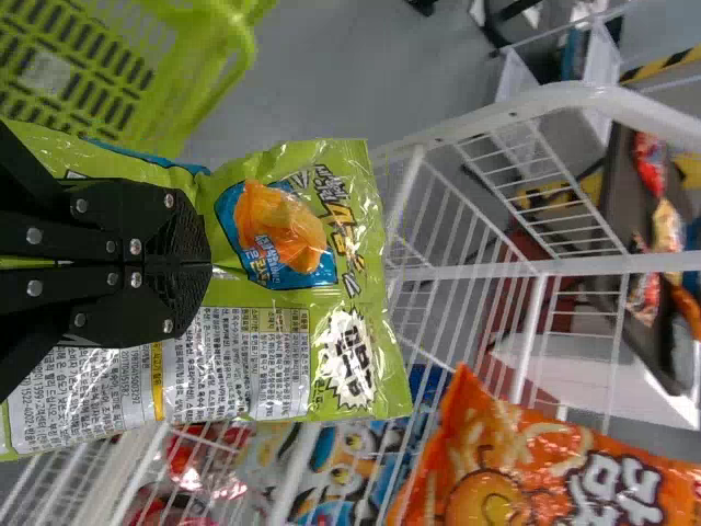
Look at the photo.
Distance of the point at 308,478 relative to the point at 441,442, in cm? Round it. approx 19cm
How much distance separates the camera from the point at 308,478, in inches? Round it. It's 19in away.
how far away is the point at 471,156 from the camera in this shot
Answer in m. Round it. Approximately 2.06m.
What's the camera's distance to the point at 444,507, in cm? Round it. About 35cm from the camera.
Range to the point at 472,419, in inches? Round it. Maybe 15in.
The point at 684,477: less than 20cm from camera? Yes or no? No
